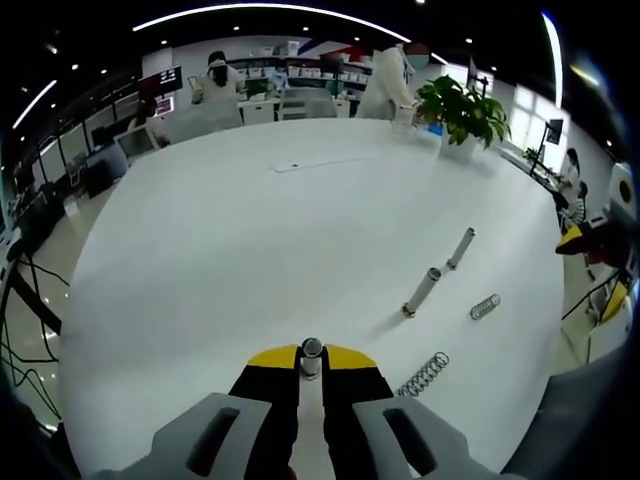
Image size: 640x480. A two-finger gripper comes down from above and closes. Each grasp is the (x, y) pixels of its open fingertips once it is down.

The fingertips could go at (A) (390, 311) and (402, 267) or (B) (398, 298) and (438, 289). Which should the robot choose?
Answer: B

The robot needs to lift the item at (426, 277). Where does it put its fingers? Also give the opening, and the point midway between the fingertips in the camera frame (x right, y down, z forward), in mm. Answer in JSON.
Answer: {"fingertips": [[404, 291], [435, 298]], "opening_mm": 31, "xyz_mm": [93, 40, 168]}

